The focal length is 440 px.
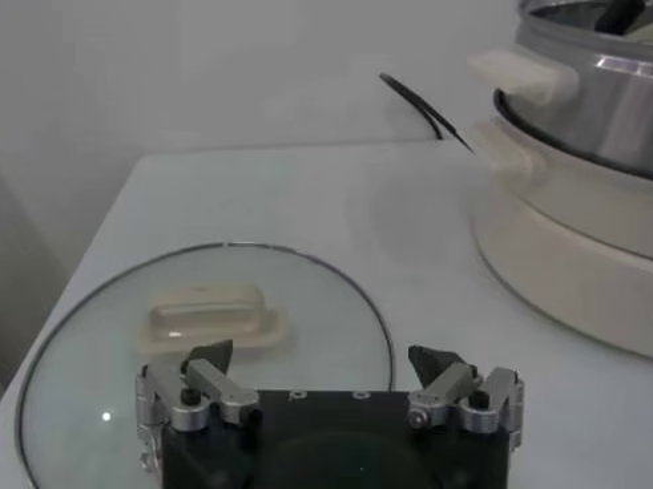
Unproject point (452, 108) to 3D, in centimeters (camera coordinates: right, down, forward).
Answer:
(18.5, -20.1, 65.8)

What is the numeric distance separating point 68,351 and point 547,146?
403 mm

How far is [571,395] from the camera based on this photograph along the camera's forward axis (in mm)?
336

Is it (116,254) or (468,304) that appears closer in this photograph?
(468,304)

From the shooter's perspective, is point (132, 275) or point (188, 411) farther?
point (132, 275)

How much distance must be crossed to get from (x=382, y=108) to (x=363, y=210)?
0.198 m

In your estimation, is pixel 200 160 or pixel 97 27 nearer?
pixel 97 27

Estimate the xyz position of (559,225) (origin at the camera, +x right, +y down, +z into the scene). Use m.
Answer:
(0.183, -0.015, 0.355)

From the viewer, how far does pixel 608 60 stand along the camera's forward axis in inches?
11.23

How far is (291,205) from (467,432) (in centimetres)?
41.2

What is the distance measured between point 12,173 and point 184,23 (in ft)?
1.135

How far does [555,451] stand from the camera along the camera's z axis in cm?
30.0

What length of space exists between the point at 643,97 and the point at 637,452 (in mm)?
230

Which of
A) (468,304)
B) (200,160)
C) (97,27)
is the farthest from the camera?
(200,160)

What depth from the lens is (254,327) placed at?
1.065ft

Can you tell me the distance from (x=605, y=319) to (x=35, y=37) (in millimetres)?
689

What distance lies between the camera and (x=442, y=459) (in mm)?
133

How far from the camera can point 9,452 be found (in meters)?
0.278

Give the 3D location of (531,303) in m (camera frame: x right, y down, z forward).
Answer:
(0.187, 0.054, 0.411)

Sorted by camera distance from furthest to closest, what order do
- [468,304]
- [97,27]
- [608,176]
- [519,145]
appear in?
[97,27]
[468,304]
[519,145]
[608,176]

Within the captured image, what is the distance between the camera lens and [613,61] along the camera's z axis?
0.284 metres

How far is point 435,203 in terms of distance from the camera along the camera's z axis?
0.544 meters

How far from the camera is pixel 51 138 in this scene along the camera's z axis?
0.599 meters
